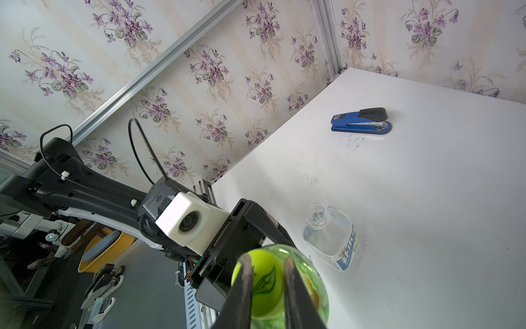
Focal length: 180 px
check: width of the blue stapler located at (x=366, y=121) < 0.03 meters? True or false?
false

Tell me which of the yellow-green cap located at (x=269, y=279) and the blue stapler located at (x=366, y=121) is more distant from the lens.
the blue stapler

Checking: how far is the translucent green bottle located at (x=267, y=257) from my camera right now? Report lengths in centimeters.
9.6 centimeters

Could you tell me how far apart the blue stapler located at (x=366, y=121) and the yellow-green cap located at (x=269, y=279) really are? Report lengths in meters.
0.506 meters

